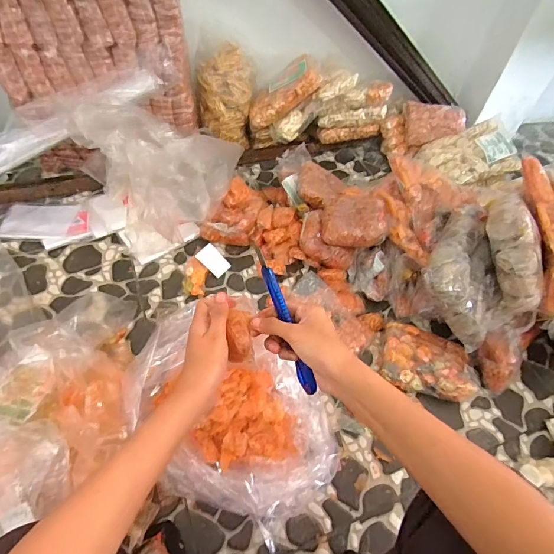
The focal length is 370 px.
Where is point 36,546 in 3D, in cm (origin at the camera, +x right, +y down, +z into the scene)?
(-15.2, 17.1, 23.6)

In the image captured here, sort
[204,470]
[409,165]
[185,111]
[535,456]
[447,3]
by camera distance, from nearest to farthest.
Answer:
[204,470] < [535,456] < [409,165] < [185,111] < [447,3]

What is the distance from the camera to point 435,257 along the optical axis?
0.728 meters

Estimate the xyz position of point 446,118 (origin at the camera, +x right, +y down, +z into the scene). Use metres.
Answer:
(0.538, -0.502, 1.180)

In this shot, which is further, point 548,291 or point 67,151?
point 67,151

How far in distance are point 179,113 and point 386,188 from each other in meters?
0.596

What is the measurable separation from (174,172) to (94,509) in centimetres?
66.4

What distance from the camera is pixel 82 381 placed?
0.580 metres

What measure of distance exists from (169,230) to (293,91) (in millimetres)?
560

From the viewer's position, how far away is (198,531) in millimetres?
608

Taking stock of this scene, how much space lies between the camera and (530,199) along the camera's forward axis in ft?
2.555

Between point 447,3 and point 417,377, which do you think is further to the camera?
point 447,3

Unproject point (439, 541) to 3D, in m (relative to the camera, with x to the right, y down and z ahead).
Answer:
(0.155, 0.253, 0.355)

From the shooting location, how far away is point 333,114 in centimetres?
114.2

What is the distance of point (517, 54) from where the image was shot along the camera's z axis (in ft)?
3.575

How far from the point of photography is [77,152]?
41.11 inches

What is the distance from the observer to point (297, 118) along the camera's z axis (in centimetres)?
109.8

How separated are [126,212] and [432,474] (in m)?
0.880

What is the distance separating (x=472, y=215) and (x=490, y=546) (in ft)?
2.189

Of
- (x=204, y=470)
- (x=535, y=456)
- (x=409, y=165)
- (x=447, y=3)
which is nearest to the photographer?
(x=204, y=470)

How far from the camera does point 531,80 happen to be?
116.3 cm

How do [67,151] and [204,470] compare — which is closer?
[204,470]

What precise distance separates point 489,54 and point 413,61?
24.3 centimetres
